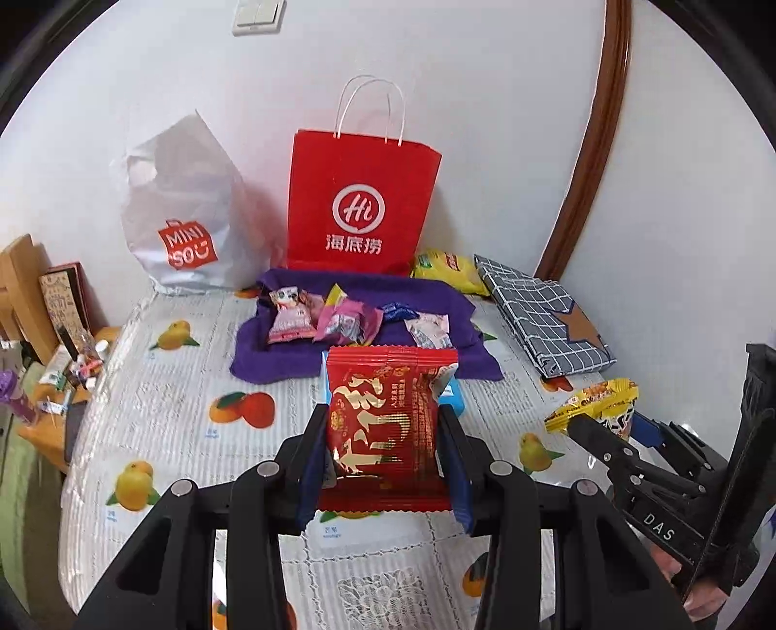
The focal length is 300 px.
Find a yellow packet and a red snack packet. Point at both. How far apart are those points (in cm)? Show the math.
Yellow packet: at (454, 270), depth ~ 60.2 cm
Red snack packet: at (381, 432), depth ~ 9.6 cm
Gap in the image plane ~ 22.7 cm
Depth gap = 60.2 - 9.6 = 50.6 cm
Total distance = sqrt(gap in the image plane**2 + depth gap**2) = sqrt(22.7**2 + 50.6**2) = 55.5 cm
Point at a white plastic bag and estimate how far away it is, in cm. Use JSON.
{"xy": [184, 209], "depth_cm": 32.7}
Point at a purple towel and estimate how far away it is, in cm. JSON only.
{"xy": [257, 362], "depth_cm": 34.1}
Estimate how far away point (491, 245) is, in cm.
69.8
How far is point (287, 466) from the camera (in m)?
0.075
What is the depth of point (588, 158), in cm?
52.2
